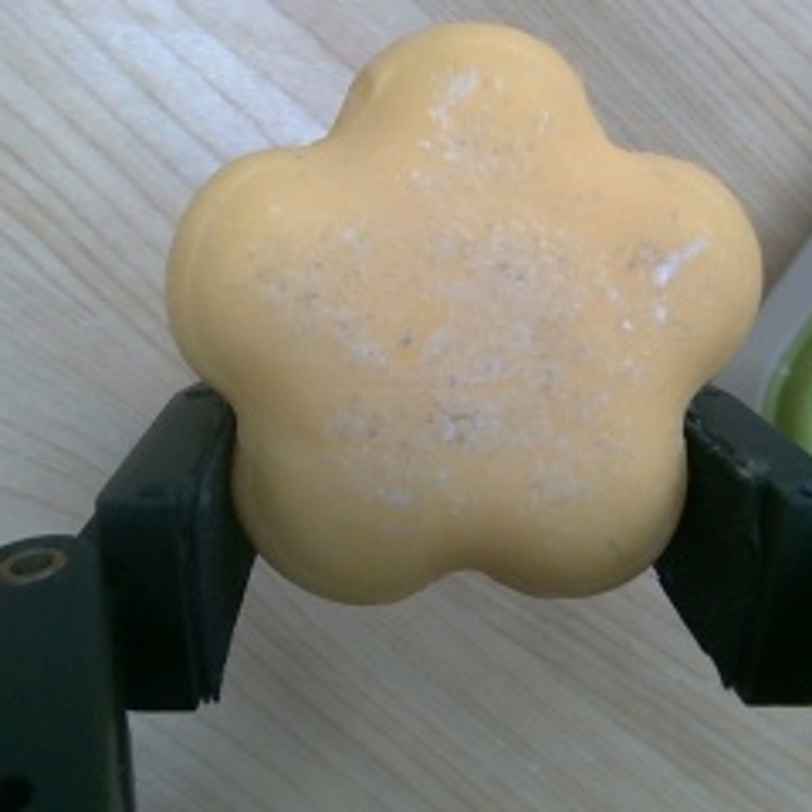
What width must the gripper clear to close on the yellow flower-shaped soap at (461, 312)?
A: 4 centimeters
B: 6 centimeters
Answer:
B
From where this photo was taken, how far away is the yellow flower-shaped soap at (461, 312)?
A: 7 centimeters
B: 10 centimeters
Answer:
A
